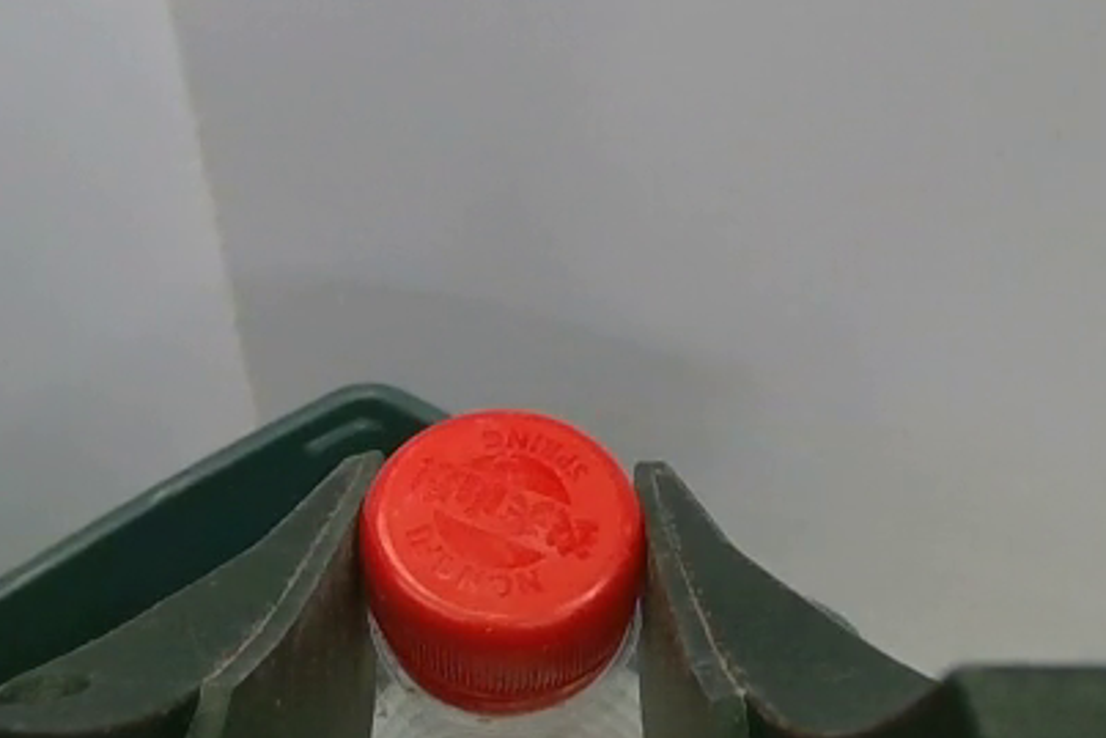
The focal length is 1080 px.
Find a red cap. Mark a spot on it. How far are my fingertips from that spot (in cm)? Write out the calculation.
Where the fingertips would meet: pixel (511, 487), depth ≈ 14.9 cm
Red cap: pixel (500, 522), depth ≈ 12.1 cm
Forward = object depth - fingertip depth = 12.1 - 14.9 = -2.8 cm
Right of the fingertips ≈ 0.0 cm
Down from the fingertips ≈ 0.1 cm
Straight-line distance = √(forward² + right² + down²) = √((-2.8)² + 0.0² + 0.1²) = 2.8 cm
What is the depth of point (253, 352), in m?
0.678
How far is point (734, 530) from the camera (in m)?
0.617
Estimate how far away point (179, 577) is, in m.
0.448
